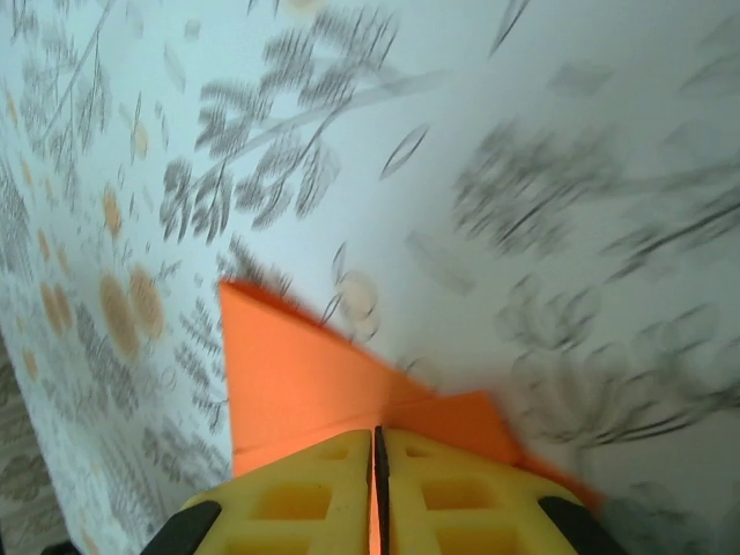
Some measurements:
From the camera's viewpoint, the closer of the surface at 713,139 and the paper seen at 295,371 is the surface at 713,139.
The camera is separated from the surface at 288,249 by 101 millimetres.
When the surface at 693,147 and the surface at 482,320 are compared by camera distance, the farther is the surface at 482,320.
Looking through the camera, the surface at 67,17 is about 159 millimetres away.
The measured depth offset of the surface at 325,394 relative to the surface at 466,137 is 38 millimetres.
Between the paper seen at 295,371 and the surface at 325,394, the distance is 11 millimetres.
